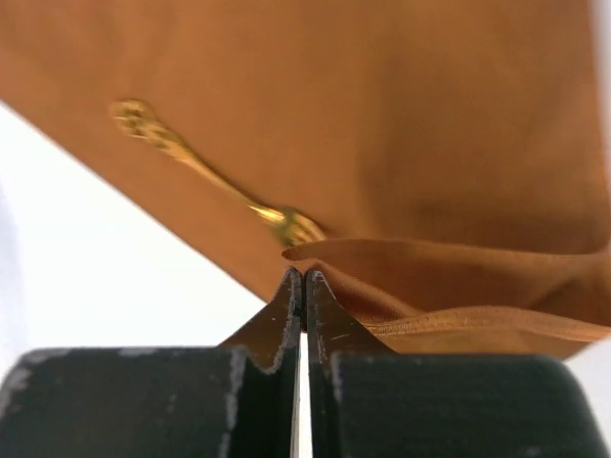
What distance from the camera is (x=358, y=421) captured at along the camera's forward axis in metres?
0.03

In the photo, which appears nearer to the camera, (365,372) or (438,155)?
(365,372)

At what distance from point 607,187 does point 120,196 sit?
31.0cm

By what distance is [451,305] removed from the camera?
0.22m

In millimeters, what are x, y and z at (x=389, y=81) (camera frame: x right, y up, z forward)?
(44, 78, 212)

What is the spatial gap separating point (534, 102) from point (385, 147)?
0.244 ft

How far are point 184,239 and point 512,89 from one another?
22.5cm

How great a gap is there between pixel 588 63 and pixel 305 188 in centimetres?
15.2

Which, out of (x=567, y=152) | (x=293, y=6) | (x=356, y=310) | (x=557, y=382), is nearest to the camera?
(x=557, y=382)

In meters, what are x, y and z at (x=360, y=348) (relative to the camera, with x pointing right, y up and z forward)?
(0.011, -0.024, 0.079)

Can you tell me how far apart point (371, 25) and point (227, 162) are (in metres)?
0.12

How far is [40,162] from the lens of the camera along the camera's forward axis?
332 millimetres

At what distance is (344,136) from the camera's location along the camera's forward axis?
0.23 meters

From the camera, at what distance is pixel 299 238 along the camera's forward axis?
25.4 cm

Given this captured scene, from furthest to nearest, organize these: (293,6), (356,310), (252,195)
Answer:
1. (252,195)
2. (293,6)
3. (356,310)

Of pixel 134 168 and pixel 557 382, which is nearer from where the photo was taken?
pixel 557 382

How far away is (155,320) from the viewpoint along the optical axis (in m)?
0.33

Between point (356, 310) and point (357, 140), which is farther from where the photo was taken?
point (357, 140)

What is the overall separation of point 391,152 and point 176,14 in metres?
0.16

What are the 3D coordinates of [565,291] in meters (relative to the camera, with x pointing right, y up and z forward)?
(0.132, -0.032, 0.199)

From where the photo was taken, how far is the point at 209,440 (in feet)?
0.10

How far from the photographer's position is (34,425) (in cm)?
3.1

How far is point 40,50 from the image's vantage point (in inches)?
11.71
